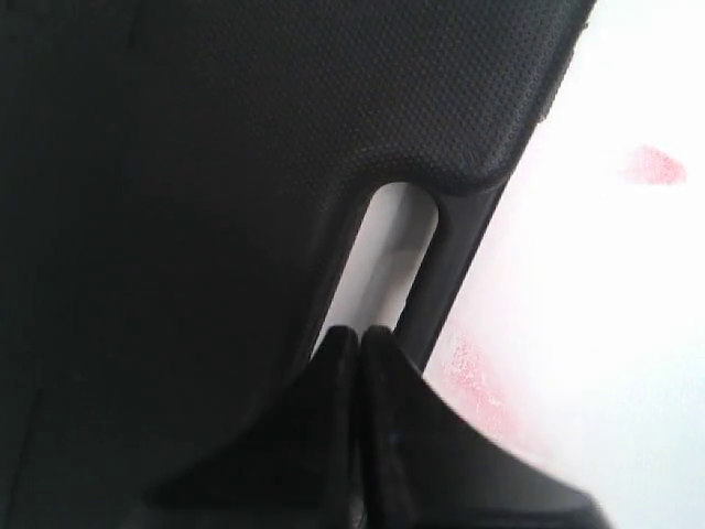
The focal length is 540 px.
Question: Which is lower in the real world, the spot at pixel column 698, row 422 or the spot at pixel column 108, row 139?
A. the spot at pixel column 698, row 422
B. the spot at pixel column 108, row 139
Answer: A

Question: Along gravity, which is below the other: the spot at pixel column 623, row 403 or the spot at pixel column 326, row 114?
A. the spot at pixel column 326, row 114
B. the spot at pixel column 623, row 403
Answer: B

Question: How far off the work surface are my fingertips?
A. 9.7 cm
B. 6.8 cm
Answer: A

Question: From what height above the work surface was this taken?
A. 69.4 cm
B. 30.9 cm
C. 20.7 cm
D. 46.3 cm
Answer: C

